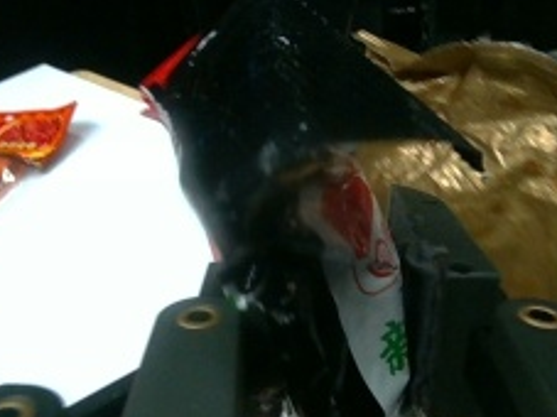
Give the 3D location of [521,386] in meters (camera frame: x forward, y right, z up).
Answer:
(0.061, 0.028, -0.021)

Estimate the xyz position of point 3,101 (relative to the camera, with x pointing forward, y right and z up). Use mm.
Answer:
(626, -321, 125)

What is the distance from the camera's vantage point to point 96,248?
39.1cm

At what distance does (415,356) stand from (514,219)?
6.5 centimetres

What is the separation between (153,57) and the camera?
1.678 metres

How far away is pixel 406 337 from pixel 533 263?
0.056 metres

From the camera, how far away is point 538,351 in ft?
0.208

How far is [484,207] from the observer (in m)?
0.135

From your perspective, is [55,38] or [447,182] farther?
[55,38]

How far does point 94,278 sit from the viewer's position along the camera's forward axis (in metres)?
0.365

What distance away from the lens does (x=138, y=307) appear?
0.338m

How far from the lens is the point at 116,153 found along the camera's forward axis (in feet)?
1.636

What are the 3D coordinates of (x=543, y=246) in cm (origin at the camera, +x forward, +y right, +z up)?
(12.6, 6.3, -0.9)

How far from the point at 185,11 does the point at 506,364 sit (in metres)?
1.671

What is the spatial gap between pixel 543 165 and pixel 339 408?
0.278ft

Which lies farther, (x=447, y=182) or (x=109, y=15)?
(x=109, y=15)

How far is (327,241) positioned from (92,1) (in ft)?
5.064

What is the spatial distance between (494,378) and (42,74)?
0.718 meters

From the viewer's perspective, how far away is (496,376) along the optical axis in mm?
68

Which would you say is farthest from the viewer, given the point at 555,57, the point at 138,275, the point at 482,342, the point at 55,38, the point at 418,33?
the point at 555,57

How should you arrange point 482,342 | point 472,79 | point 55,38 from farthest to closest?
point 55,38 > point 472,79 > point 482,342

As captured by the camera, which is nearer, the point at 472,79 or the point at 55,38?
the point at 472,79

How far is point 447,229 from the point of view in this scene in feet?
0.283
